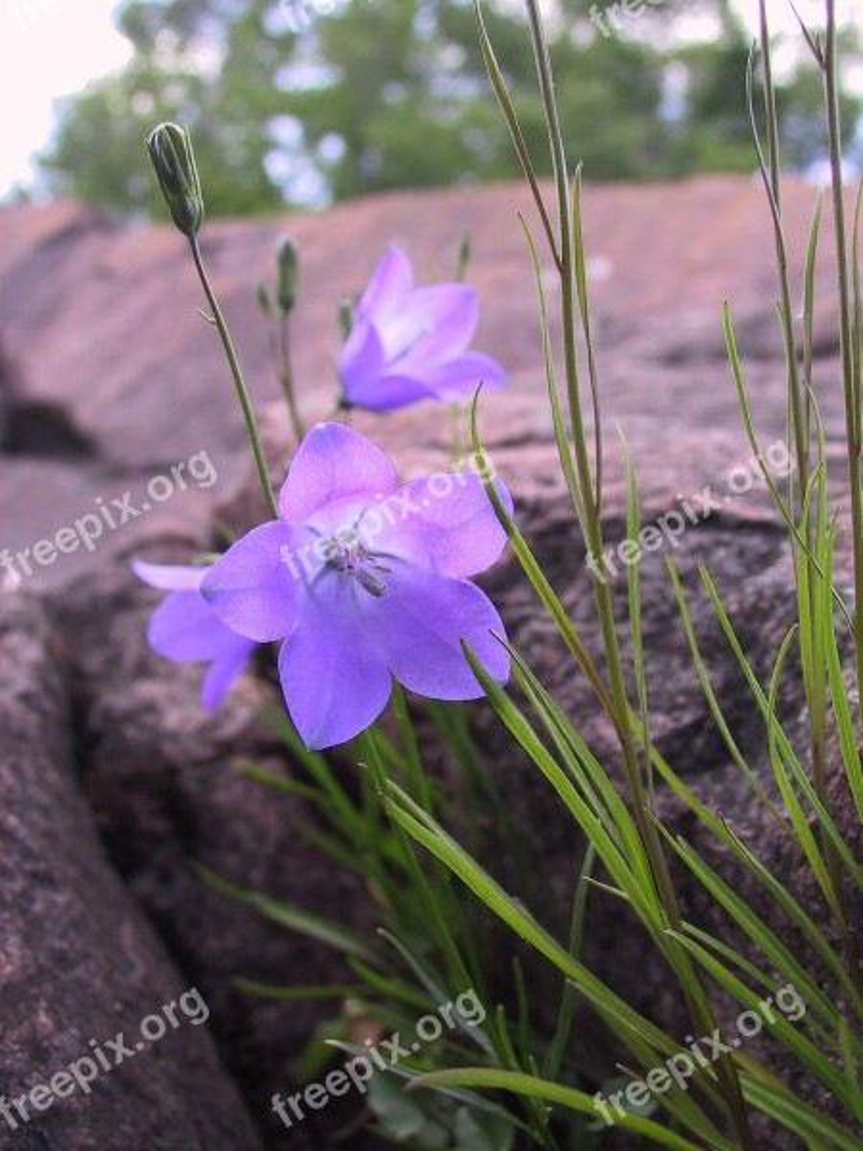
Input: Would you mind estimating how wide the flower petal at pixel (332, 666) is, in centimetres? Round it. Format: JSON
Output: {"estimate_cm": 1}
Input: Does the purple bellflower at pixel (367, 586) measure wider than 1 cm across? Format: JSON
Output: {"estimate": true}
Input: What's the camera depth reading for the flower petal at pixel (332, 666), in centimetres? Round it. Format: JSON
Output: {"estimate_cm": 15}
